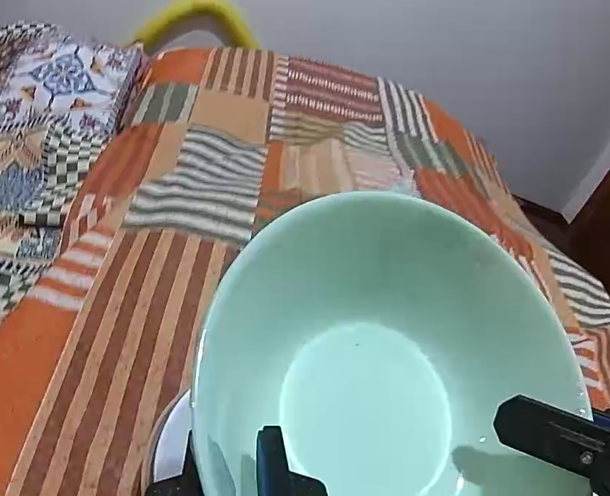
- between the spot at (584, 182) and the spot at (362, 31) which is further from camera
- The spot at (584, 182)
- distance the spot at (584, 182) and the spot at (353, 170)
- About 225.1 centimetres
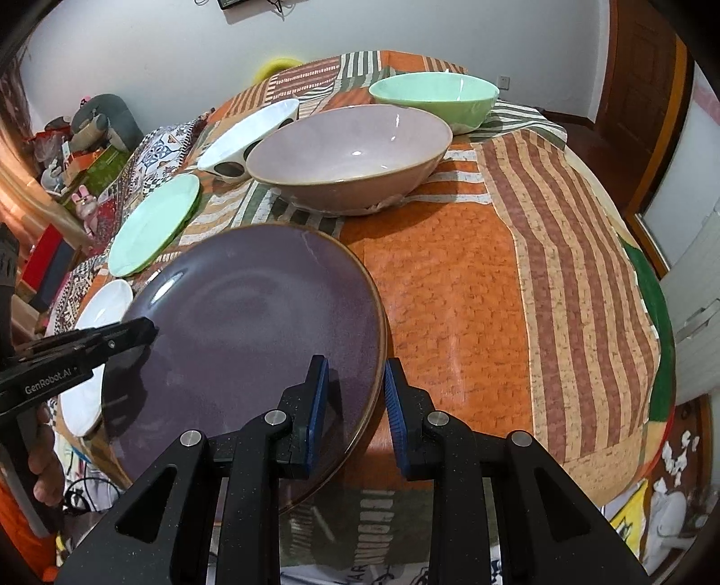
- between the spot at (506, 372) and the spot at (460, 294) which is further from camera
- The spot at (460, 294)
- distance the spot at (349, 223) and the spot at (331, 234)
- About 1.5 centimetres
